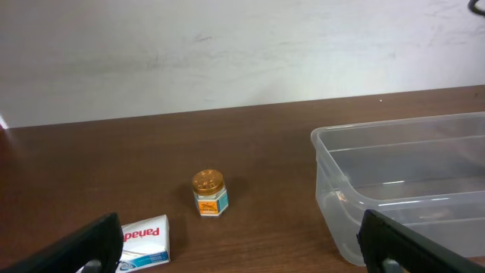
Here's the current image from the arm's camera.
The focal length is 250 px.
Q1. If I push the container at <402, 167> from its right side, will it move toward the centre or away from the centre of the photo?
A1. Toward the centre.

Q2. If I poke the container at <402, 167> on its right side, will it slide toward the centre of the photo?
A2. Yes.

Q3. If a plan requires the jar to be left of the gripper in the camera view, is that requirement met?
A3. Yes.

